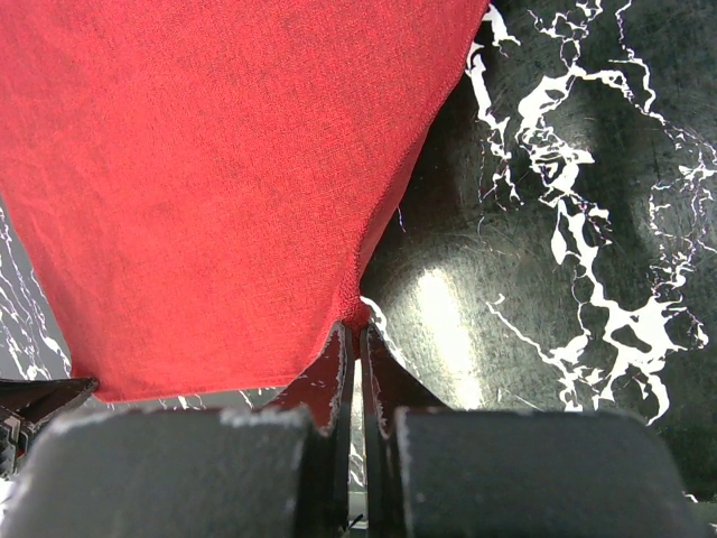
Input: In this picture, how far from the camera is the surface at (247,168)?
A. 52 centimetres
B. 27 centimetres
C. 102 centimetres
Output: B
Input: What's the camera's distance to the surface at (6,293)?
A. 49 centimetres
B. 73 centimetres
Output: A
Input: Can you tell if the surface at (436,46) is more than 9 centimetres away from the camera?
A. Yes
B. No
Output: A
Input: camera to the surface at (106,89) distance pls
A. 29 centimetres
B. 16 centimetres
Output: A
